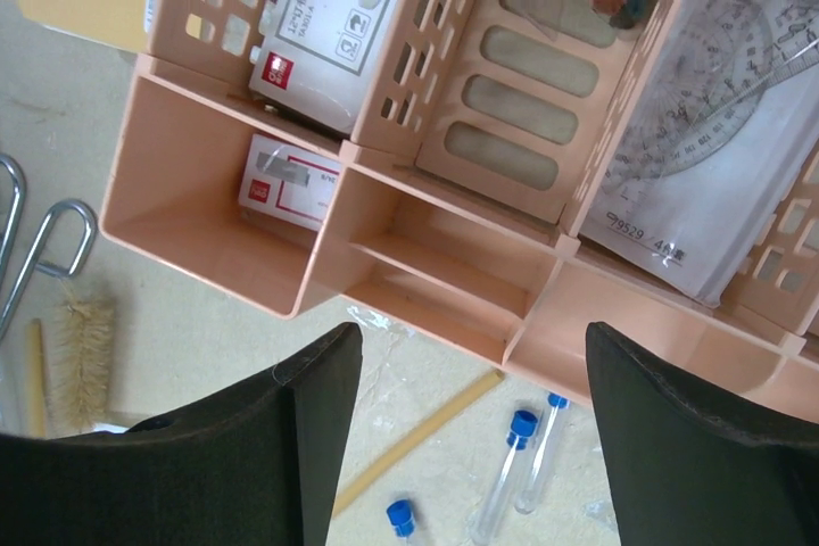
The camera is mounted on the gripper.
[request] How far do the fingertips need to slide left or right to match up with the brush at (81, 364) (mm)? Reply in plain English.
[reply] Compared with the fingertips, the brush at (81, 364) sits off to the side by 227 mm left.
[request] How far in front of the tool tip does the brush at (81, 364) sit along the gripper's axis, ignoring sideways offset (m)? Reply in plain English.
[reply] Moving straight along its axis, the tool tip reaches the level of the brush at (81, 364) after 0.057 m.
